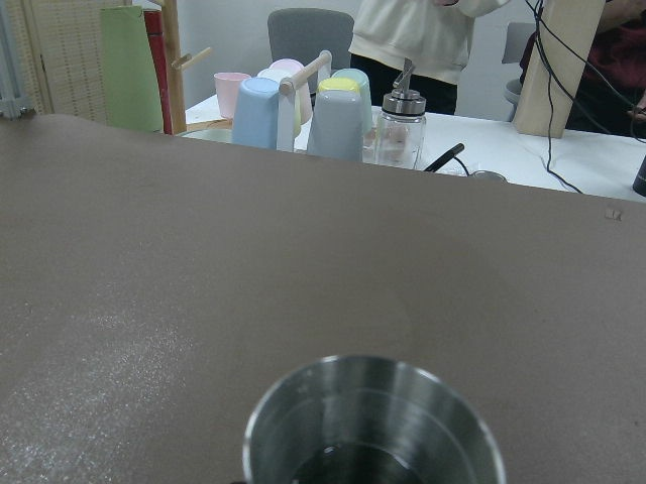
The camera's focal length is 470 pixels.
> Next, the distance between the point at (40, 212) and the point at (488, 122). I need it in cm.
Roughly 99.4 cm.
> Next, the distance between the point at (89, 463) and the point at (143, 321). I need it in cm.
Roughly 9.4 cm.
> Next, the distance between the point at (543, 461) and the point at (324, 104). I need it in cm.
Roughly 44.5 cm.
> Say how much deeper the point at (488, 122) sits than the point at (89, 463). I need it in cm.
Roughly 91.3 cm.
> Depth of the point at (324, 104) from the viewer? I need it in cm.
Roughly 55.9 cm.
